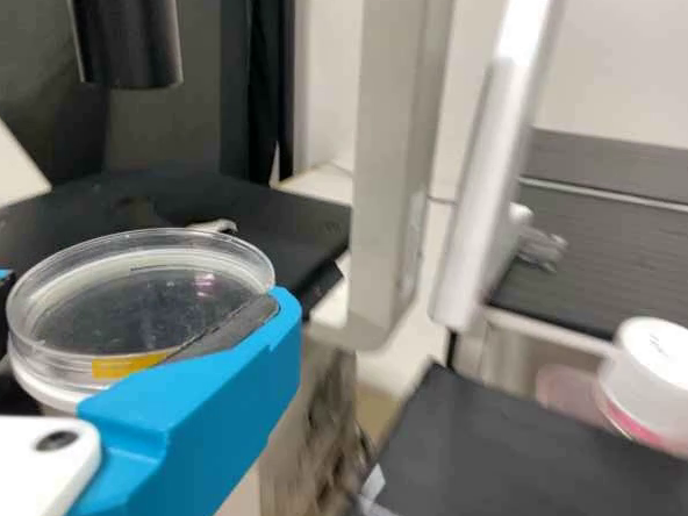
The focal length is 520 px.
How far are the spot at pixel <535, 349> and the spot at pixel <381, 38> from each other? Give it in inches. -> 7.2 inches
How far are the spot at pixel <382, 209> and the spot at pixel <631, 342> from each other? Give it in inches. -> 4.6 inches
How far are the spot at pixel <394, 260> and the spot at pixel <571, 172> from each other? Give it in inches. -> 15.6 inches
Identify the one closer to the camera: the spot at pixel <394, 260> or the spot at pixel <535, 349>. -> The spot at pixel <394, 260>
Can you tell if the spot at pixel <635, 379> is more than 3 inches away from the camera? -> Yes
